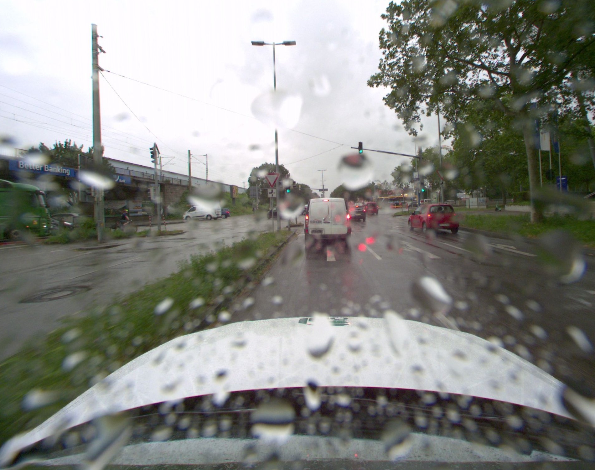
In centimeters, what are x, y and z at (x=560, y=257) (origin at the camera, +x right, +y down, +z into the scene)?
(693, 59, 759)

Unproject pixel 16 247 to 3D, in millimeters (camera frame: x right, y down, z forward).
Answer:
(-14751, 547, 17383)

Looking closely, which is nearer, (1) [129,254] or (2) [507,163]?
(1) [129,254]

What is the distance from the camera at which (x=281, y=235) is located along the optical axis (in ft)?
45.8

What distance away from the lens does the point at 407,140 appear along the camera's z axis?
2083cm

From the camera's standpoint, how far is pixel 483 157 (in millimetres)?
39709

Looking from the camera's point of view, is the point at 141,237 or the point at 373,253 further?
the point at 141,237

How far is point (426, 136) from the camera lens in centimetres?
2033

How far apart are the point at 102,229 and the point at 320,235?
15.0 metres

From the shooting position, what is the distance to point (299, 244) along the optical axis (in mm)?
10735

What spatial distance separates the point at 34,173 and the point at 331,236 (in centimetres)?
3395

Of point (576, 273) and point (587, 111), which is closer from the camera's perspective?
point (576, 273)

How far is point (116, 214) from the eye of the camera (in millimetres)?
49243

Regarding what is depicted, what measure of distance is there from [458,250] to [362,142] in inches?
562

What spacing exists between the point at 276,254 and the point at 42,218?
19.9 metres

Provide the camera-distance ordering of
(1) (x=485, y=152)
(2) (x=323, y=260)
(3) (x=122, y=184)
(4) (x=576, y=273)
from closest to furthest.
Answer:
(4) (x=576, y=273) < (2) (x=323, y=260) < (1) (x=485, y=152) < (3) (x=122, y=184)

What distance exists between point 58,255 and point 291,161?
10.4 metres

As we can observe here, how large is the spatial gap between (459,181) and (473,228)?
3551 cm

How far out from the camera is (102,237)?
19079 millimetres

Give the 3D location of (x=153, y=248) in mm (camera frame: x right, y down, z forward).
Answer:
(-9708, 805, 21711)

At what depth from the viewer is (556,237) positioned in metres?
9.75

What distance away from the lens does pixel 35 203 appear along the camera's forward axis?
20.8 metres

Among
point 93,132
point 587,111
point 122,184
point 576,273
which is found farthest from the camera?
point 122,184
